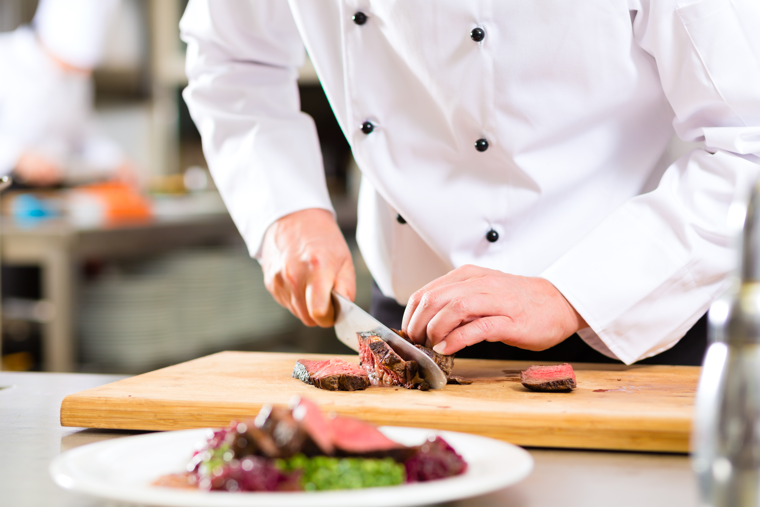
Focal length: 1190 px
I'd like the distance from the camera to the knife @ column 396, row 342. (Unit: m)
1.323 m
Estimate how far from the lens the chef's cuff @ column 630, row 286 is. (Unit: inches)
52.1 in
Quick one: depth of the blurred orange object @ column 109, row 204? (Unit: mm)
2903 mm
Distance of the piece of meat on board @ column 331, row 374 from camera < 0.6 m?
no
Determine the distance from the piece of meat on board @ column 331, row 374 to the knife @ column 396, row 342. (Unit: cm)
9.2 cm
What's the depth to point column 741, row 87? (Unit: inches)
51.3 in
